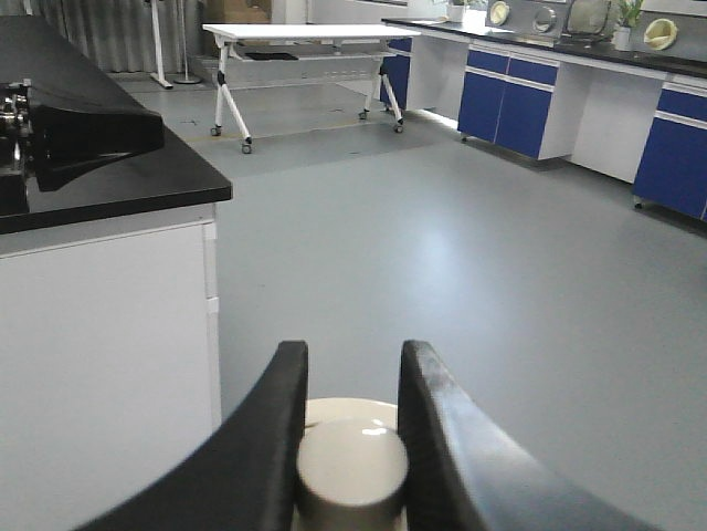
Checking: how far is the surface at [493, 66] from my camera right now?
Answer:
3695 millimeters
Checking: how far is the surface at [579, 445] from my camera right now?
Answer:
1467 millimeters
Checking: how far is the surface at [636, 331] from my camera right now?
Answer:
1972 millimeters
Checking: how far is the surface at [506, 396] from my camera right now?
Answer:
1625 millimeters
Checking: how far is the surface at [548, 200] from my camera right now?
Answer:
3119 millimeters
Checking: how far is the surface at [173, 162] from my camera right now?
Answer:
990 millimeters
